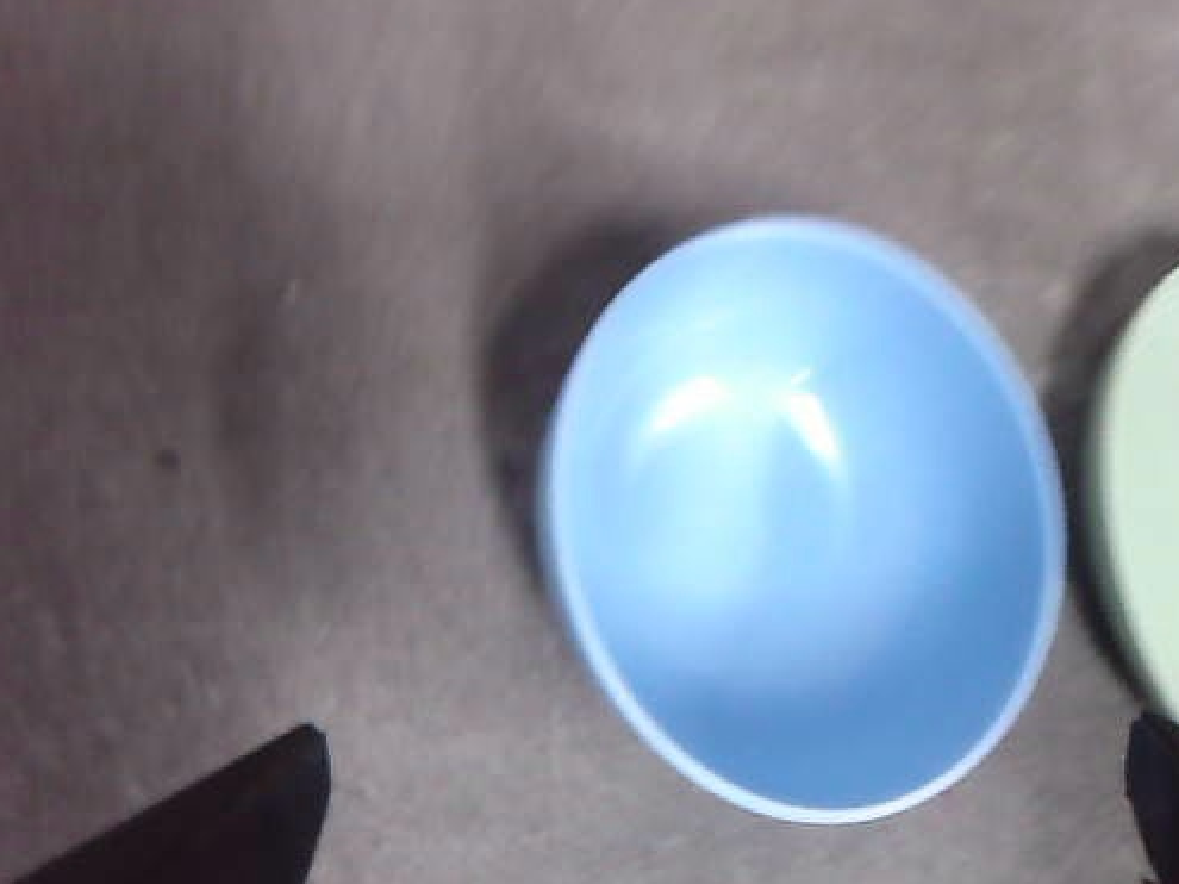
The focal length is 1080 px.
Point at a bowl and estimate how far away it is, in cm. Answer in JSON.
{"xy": [801, 511], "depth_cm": 29.6}
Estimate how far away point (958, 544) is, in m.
0.294
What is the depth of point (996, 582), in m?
0.286
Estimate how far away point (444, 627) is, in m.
0.252
